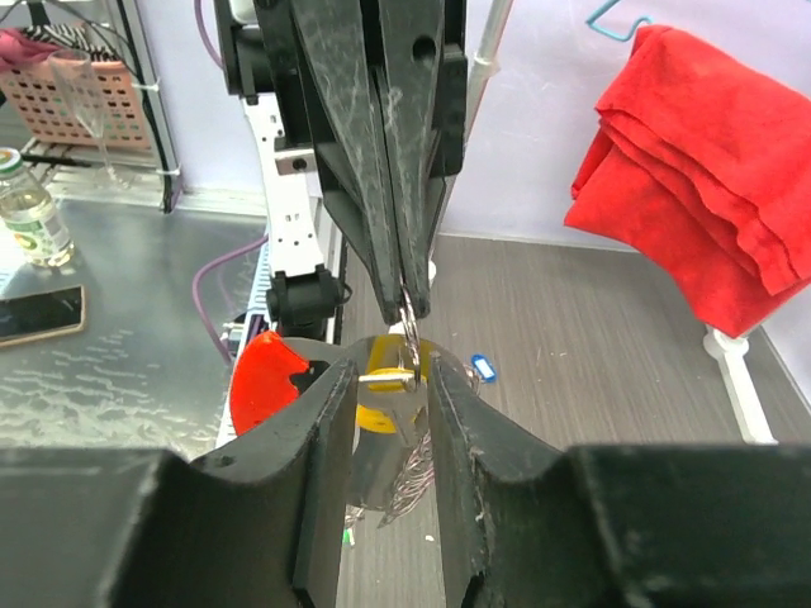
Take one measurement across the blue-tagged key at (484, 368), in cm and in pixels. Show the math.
Actual size ≈ 4.7 cm
Opposite edges: (475, 354), (493, 382)
Size in the image = √((493 − 475)² + (382 − 354)²) = 33 px
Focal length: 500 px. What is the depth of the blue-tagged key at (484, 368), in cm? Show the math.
Depth = focal length × actual size ÷ size in the image = 500 × 4.7 ÷ 33 = 71.2 cm
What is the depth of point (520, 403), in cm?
68.3
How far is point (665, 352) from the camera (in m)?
0.774
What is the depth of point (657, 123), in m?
0.578
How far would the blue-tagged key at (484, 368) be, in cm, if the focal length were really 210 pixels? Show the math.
Depth = focal length × actual size ÷ size in the image = 210 × 4.7 ÷ 33 = 29.9 cm
